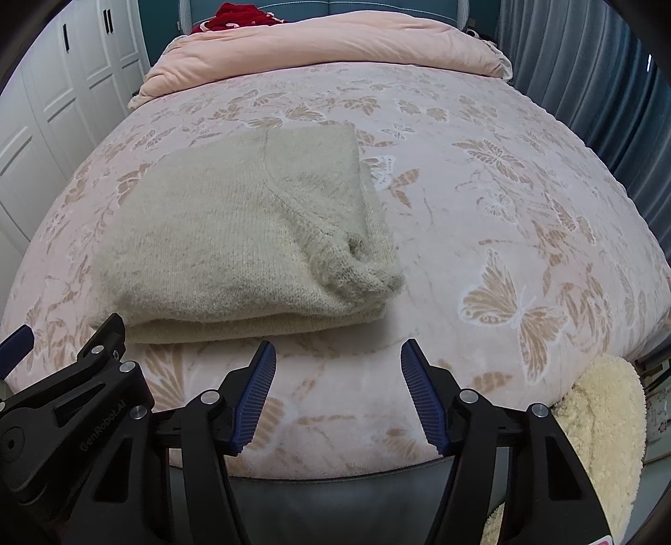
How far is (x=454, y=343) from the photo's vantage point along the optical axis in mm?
187

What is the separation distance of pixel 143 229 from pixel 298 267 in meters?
0.125

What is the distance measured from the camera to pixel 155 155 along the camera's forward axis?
359mm

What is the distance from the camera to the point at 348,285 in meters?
0.140

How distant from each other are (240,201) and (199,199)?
0.036 metres

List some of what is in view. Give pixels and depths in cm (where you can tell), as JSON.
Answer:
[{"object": "cream fleece", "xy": [600, 424]}, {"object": "folded beige sweater", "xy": [235, 235], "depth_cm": 16.2}]

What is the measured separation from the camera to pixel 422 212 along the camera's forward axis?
26.4 cm

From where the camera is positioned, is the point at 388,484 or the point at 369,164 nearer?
the point at 388,484

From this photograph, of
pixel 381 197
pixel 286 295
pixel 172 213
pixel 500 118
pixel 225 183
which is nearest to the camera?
pixel 286 295

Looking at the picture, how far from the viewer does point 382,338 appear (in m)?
0.190

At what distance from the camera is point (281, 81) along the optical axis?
564 mm

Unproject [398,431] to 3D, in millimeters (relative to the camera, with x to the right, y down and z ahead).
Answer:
(44, 107, 160)

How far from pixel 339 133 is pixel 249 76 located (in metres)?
0.730

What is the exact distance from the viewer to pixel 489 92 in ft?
2.190

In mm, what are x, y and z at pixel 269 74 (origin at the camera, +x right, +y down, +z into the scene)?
(-223, -687, 636)

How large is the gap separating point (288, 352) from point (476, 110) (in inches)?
28.12

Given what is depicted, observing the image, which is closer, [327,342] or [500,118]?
[327,342]

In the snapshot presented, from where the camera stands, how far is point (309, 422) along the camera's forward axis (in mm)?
162
